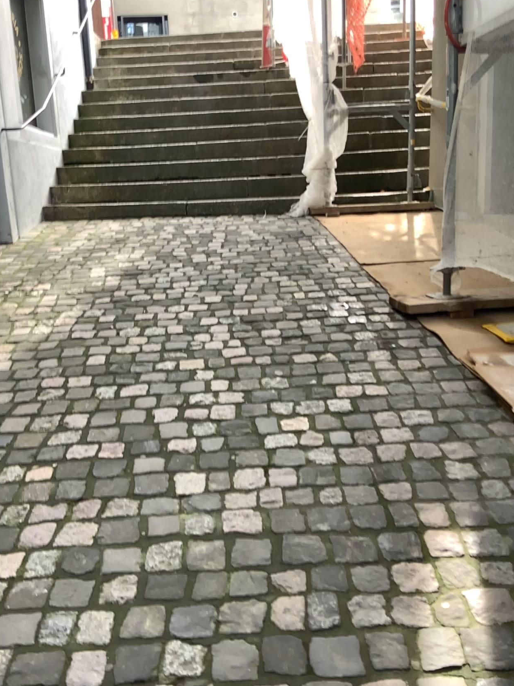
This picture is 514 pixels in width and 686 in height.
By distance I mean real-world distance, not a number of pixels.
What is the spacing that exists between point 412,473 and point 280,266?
2219mm

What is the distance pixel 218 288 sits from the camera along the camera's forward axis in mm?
3530

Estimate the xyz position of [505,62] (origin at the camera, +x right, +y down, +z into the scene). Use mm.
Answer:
(900, -1014, 2350)

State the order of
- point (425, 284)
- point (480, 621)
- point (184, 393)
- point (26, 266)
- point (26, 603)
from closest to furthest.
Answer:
1. point (480, 621)
2. point (26, 603)
3. point (184, 393)
4. point (425, 284)
5. point (26, 266)

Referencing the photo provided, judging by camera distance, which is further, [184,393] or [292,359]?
[292,359]

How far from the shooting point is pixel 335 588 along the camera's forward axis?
1454 millimetres

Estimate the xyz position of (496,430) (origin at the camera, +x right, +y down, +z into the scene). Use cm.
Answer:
(75, 27, 206)

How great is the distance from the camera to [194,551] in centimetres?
159

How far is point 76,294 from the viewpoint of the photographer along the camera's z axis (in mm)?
3523

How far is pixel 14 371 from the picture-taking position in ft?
8.57

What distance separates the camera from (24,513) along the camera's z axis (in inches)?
69.3

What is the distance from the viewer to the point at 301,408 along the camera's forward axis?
2241 millimetres

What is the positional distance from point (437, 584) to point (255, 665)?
444 millimetres

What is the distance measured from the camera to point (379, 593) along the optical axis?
143cm

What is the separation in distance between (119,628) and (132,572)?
167 millimetres

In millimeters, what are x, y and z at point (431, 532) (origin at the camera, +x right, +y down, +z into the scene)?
(428, 463, 1615)

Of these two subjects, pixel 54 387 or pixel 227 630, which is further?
pixel 54 387

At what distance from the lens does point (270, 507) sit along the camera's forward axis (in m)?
1.74

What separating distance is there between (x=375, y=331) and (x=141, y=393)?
107 cm

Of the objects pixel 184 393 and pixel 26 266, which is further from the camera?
pixel 26 266

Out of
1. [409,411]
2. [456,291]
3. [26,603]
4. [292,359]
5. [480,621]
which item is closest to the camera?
[480,621]

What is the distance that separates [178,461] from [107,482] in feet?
0.71

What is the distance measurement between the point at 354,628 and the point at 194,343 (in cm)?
164
